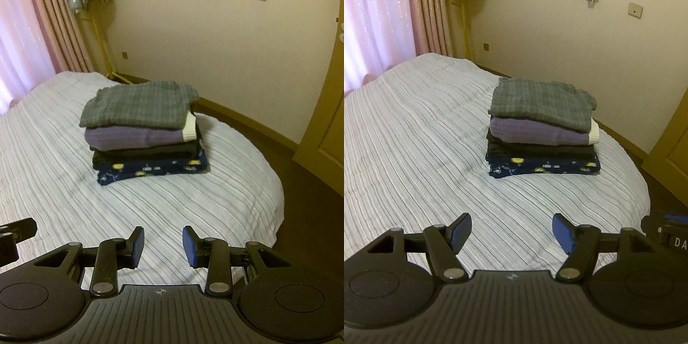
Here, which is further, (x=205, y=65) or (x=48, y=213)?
(x=205, y=65)

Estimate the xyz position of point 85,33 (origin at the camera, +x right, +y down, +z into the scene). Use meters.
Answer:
(-0.834, -1.425, 1.460)

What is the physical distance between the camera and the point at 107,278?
0.059m

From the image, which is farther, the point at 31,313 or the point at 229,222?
the point at 229,222

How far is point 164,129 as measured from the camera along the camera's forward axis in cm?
48.0

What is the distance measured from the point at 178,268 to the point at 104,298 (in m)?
0.396

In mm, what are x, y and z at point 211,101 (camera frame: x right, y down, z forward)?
(345, -608, 1592)

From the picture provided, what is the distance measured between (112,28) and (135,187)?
1.888 metres

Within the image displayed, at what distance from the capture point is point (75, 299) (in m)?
0.044

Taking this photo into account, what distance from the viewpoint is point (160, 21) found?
122.6 cm

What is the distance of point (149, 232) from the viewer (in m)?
0.458

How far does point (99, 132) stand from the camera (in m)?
0.470

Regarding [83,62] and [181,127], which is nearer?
[181,127]

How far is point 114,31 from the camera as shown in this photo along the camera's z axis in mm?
1551

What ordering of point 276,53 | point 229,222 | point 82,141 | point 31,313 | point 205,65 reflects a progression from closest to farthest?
point 31,313 → point 229,222 → point 82,141 → point 276,53 → point 205,65

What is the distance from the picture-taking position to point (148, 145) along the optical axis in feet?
1.630

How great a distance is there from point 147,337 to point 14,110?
1497 mm

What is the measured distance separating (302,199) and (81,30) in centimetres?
237.7

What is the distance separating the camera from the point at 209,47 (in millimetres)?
1195

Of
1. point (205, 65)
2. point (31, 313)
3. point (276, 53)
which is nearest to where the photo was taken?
point (31, 313)

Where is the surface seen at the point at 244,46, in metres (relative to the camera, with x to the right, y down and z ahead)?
(0.486, -0.821, 1.017)

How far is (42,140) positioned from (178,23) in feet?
4.123

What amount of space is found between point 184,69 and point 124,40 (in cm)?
73.8
